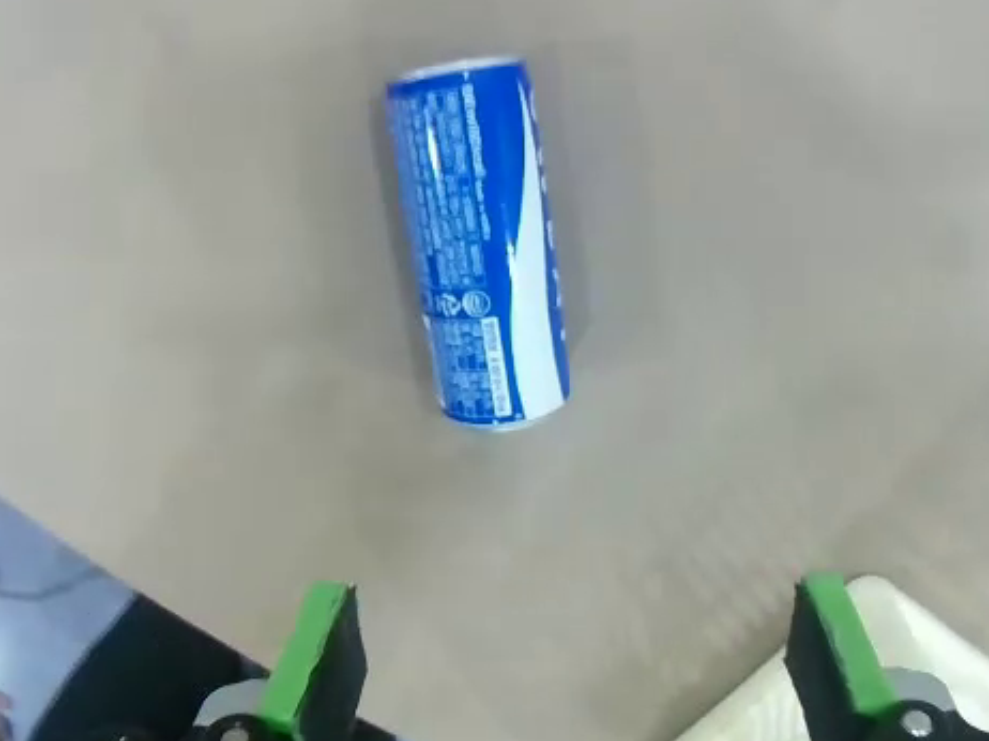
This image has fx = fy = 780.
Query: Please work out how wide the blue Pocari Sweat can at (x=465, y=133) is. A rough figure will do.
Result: 5 centimetres.
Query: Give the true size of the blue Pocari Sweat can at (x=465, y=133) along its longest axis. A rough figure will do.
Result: 13 centimetres.
